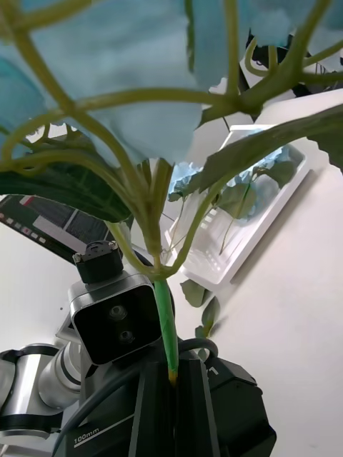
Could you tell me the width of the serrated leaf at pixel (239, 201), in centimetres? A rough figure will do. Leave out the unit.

8

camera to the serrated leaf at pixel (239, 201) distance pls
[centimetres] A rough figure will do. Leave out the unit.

68

